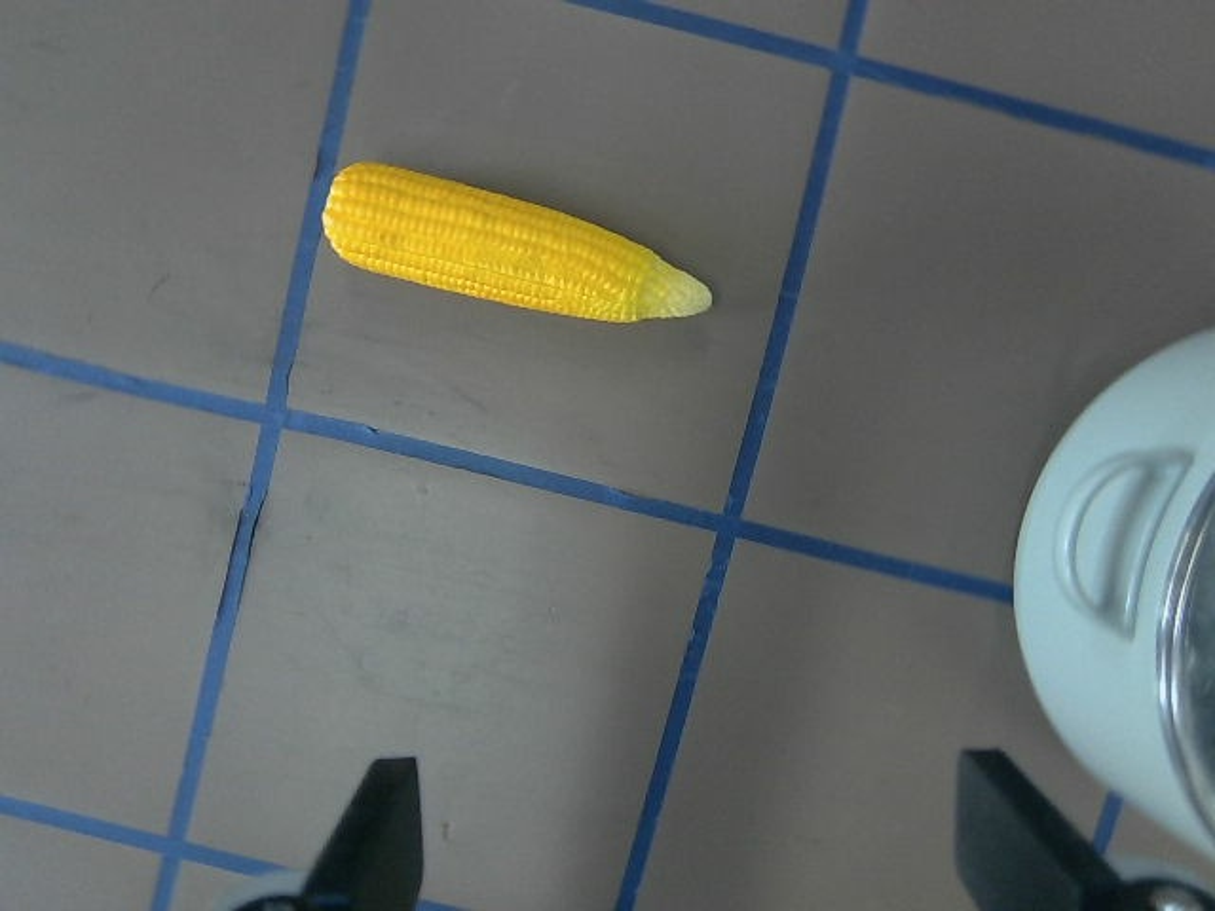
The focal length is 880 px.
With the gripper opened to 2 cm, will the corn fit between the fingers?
nope
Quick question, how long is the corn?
roughly 18.3 cm
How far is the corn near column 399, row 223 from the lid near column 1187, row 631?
roughly 36.3 cm
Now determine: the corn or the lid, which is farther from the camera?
the corn
